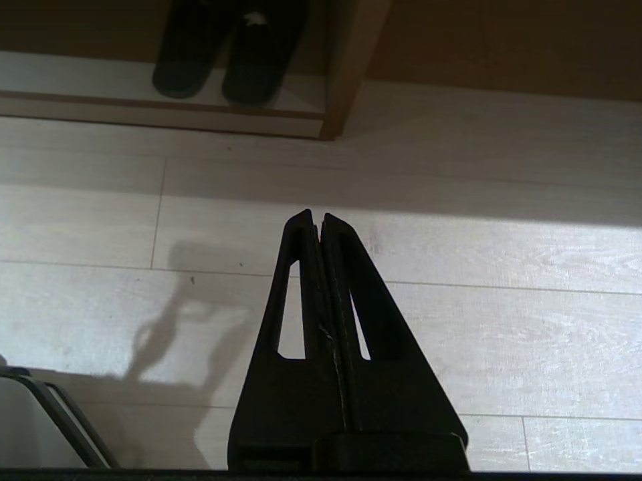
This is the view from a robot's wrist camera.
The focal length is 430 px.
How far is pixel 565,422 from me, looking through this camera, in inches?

around 27.0 in

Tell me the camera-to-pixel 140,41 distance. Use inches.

around 26.8 in

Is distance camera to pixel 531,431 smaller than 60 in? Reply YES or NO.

YES

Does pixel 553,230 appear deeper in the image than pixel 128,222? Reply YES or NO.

YES

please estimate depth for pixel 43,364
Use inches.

around 22.8 in

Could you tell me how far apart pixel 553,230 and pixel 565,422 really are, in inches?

around 12.4 in

